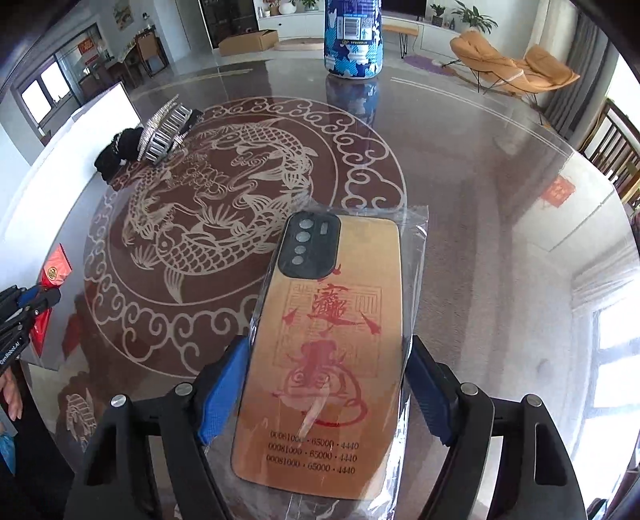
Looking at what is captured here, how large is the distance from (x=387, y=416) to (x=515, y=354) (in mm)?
116

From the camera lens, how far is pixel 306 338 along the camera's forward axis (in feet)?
0.356

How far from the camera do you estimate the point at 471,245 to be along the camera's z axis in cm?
16.2

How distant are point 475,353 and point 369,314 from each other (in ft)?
0.280

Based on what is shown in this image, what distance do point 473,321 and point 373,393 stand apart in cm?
9.4

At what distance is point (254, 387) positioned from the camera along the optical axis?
0.317ft

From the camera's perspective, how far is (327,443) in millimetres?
83

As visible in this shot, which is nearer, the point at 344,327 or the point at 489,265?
the point at 344,327

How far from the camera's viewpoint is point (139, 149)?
0.203m

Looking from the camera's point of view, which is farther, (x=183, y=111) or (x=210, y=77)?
(x=210, y=77)

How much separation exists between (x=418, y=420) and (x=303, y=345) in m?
0.086

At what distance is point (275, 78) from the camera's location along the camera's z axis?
0.297 m

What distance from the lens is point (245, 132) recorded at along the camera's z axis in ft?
0.758

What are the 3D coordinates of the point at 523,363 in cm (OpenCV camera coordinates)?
(14.2, 6.4, 12.4)

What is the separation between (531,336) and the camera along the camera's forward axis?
13.1 cm

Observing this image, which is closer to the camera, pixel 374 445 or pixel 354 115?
pixel 374 445

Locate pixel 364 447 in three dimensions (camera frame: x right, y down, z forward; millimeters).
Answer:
(16, 70, 81)
